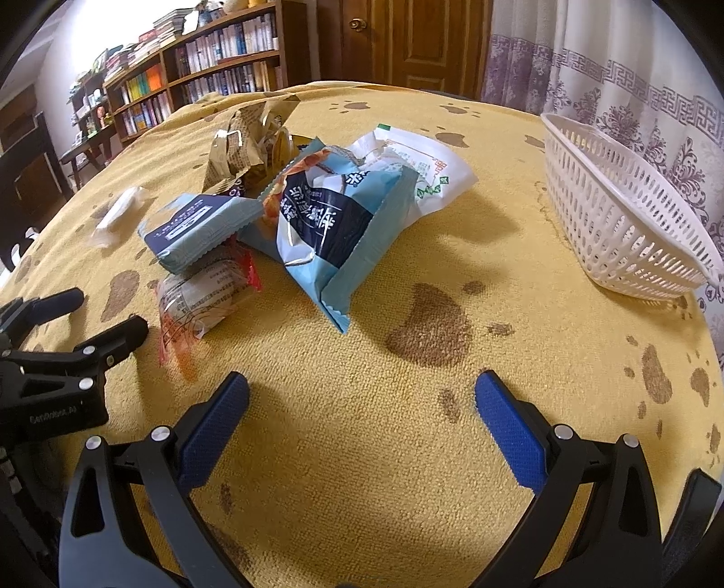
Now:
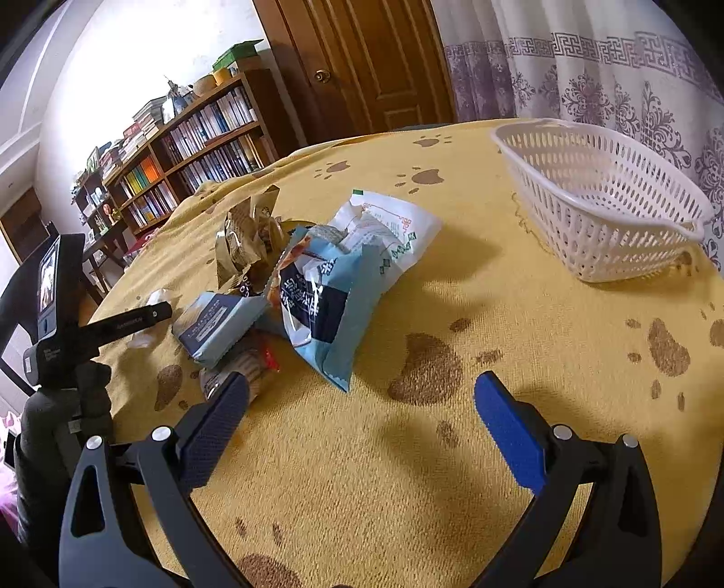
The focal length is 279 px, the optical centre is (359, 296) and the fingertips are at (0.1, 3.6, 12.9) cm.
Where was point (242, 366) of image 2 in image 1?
[214, 278]
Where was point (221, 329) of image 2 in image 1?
[200, 229]
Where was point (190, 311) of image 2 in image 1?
[163, 211]
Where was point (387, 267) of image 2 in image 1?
[411, 203]
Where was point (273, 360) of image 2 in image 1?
[256, 277]
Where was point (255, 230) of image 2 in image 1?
[262, 136]
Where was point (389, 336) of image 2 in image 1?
[393, 281]
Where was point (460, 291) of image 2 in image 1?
[476, 254]
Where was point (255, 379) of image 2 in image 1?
[227, 297]
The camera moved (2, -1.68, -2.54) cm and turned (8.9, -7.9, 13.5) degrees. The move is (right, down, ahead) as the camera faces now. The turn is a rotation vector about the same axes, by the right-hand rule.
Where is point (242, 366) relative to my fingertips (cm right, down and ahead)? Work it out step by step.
In image 1: (214, 278)
Lens distortion: significant, but it mostly cancels in the depth
Corrected for the turn = (214, 278) rotated by (-8.9, 7.9, -13.5) degrees = (263, 349)
Parallax in x = 263 - 242 = 21 px
Pixels from centre = 263 - 359 = -96 px
Depth = (focal length * move right - pixels from centre * move ahead) / parallax = (279 * 2 - (-96) * (-2.54)) / 21 = (558 - 243.84) / 21 = 314.16 / 21 = 15.0 cm
Right of the camera: about -6.9 cm
Down from the camera: about 4.1 cm
From the fingertips = (right, down, depth) - fingertips = (-6.9, 4.1, 15.0) - (0.1, 3.6, 12.9) = (-7.0, 0.5, 2.1) cm
Between the fingers? no
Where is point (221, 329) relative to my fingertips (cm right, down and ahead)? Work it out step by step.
In image 1: (200, 229)
Lens distortion: too large to triangulate
Estimated depth: about 15.2 cm
Right of the camera: about -8.2 cm
Down from the camera: about 2.0 cm
From the fingertips = (right, down, depth) - fingertips = (-8.2, 2.0, 15.2) - (0.1, 3.6, 12.9) = (-8.3, -1.6, 2.3) cm
Between the fingers? no
